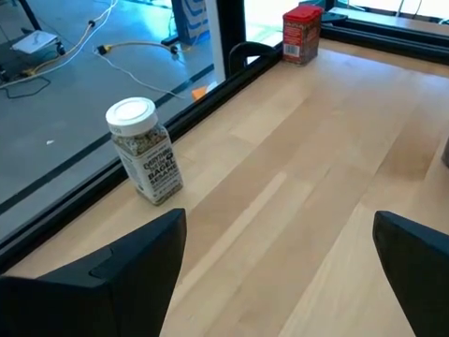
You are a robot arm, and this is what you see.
Question: Which direction, right or left, would a robot push the red packet to get it to the white-lidded jar?
Answer: left

Question: The white-lidded jar wider than 7 centimeters?
Answer: no

Question: Toward the red packet in the image: is the white-lidded jar moved up or down?
Answer: up

